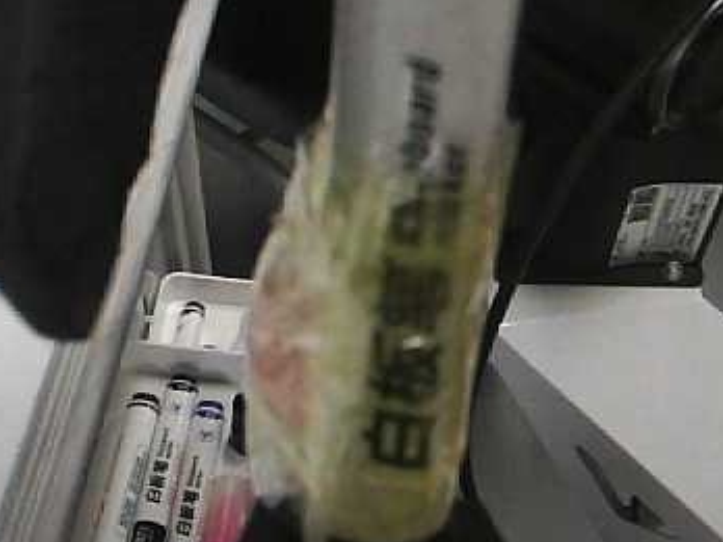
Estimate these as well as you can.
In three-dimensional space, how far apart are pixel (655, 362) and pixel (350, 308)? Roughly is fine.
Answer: 40 cm
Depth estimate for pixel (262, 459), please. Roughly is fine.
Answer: 10 cm
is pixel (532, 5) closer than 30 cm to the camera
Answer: No
